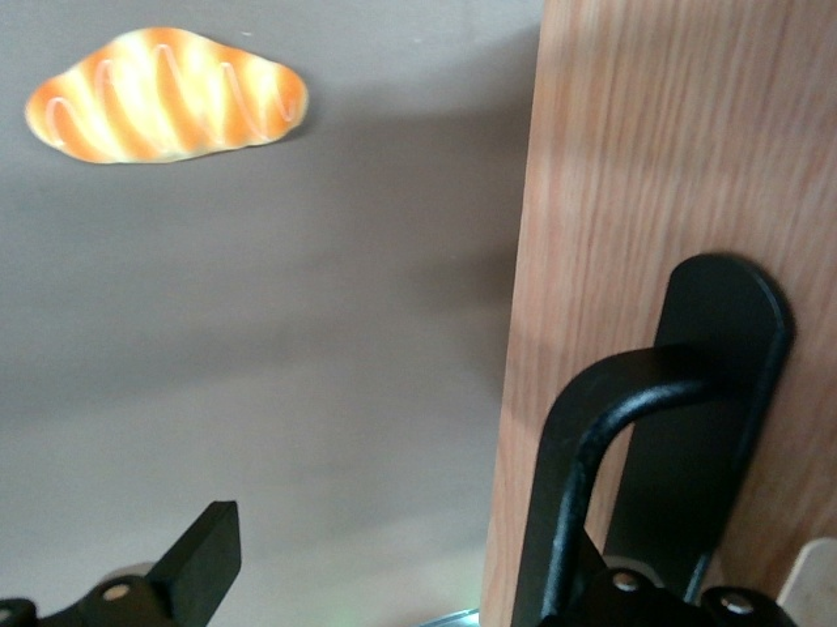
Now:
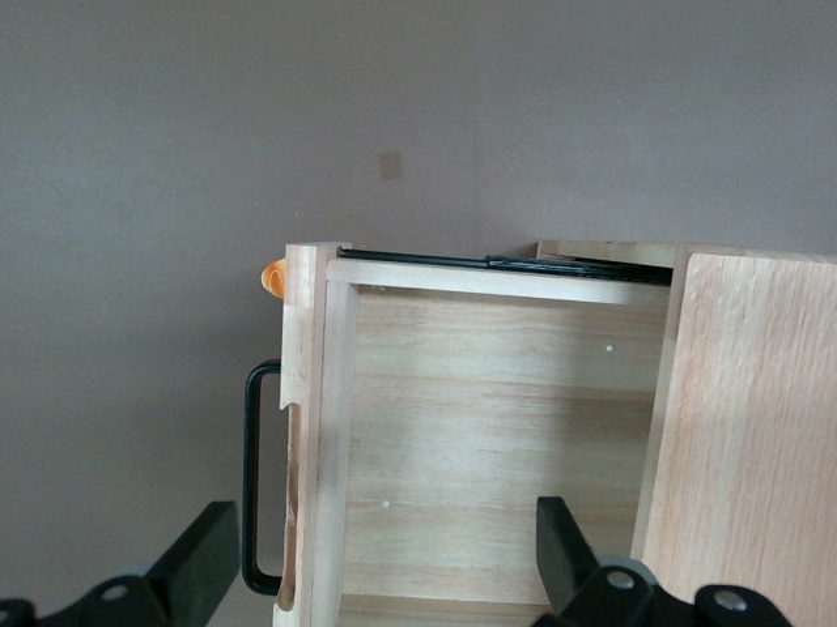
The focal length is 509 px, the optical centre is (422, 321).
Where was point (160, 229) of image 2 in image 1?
out of view
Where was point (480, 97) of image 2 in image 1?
out of view
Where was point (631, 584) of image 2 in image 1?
on the gripper
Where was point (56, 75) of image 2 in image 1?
out of view
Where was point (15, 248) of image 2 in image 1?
out of view
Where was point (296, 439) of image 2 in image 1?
out of view
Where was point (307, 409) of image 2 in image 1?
out of view
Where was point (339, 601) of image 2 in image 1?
out of view
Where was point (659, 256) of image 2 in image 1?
out of view
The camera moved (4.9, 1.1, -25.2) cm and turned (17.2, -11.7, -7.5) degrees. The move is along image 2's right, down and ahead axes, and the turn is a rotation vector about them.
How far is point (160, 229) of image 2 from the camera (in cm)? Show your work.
In image 1: out of view, so can't triangulate
Estimated depth ≈ 57.1 cm
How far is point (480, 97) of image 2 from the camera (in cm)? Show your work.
In image 1: out of view, so can't triangulate
Estimated depth ≈ 55.6 cm
